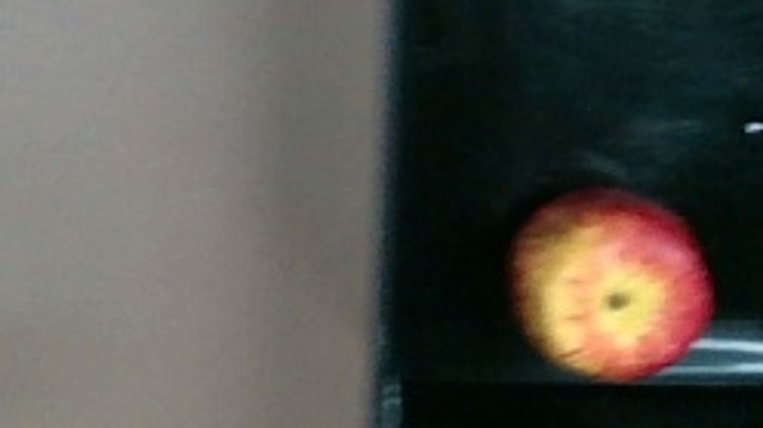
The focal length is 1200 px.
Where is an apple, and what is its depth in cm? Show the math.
Pixel: (610, 275)
Opposite edges: (512, 284), (712, 284)
Apparent size = 712 - 512 = 200 px
Physical size ~ 7.4 cm
Depth = focal length * physical size / apparent size = 1200 * 7.4 / 200 = 44.4 cm
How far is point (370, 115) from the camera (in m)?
0.485
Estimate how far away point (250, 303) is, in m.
0.497
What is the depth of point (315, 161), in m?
0.487
